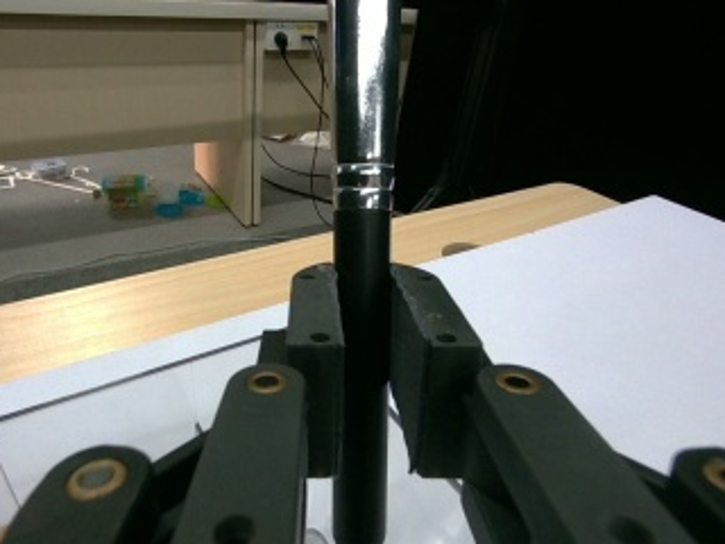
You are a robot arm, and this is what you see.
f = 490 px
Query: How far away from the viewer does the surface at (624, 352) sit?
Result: 309 mm
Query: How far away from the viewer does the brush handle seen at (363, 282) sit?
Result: 101 mm
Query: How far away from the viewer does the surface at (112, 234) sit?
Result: 1640 mm
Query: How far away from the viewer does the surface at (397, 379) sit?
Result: 97 mm
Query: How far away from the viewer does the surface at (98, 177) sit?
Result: 1992 mm
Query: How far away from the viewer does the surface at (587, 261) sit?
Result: 393 mm
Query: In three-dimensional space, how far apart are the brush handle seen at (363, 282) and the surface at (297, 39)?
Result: 1504 mm
